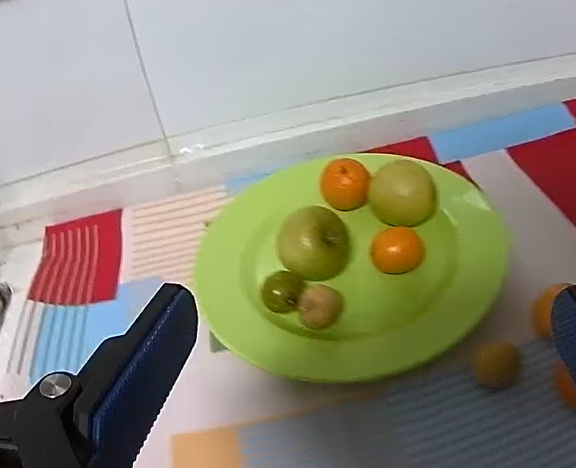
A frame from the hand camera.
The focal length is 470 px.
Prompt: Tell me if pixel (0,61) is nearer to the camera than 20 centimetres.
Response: nope

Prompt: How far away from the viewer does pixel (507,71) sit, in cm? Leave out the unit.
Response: 40.0

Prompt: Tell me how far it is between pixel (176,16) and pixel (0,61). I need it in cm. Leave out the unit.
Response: 16.8

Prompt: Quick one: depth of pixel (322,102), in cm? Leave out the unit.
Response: 40.1

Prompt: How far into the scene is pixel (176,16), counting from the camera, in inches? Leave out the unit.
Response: 13.2

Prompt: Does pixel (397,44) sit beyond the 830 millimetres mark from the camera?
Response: nope

